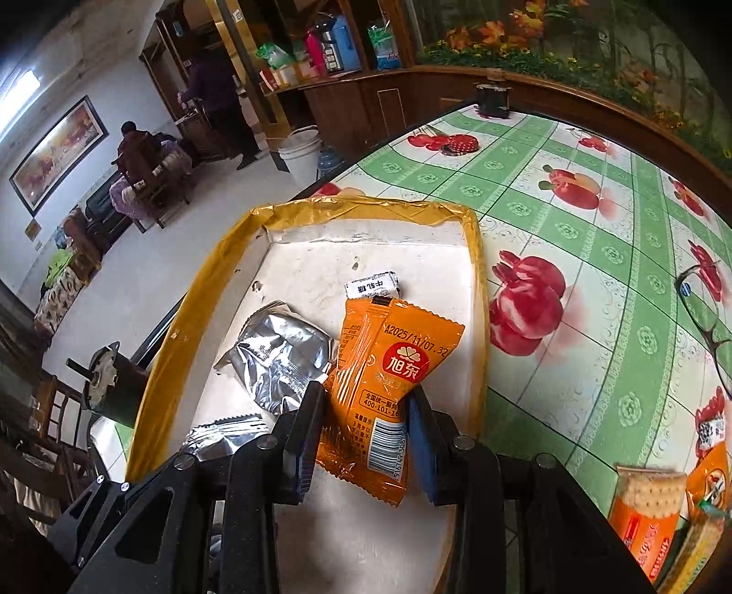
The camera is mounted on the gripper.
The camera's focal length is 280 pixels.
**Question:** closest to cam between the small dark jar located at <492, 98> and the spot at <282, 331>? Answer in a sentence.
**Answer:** The spot at <282, 331> is closer.

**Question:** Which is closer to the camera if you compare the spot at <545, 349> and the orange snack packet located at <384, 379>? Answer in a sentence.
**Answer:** The orange snack packet located at <384, 379> is the nearer one.

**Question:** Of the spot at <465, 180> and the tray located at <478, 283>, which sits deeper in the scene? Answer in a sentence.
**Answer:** That's the spot at <465, 180>.

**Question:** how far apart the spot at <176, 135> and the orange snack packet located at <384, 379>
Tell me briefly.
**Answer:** About 5.165 m.

